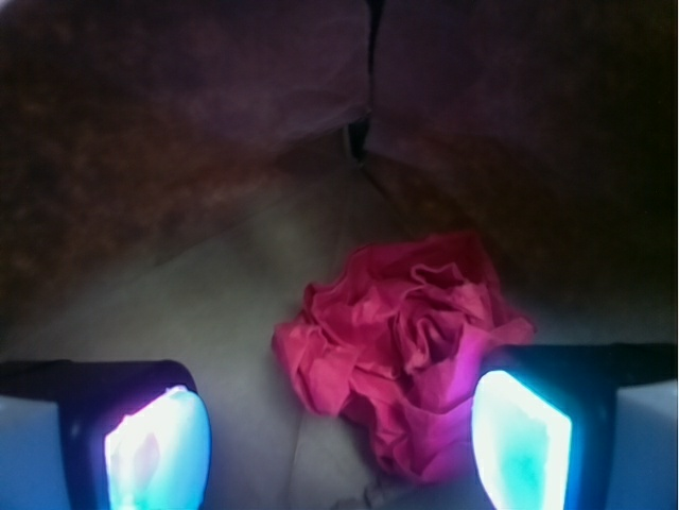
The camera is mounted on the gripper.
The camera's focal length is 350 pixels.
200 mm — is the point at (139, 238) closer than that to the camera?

Yes.

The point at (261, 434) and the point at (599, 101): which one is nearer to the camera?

The point at (599, 101).

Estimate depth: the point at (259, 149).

99 mm.

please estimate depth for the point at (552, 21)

60 mm.

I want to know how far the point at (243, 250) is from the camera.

111 mm.

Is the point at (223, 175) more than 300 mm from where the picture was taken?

No.

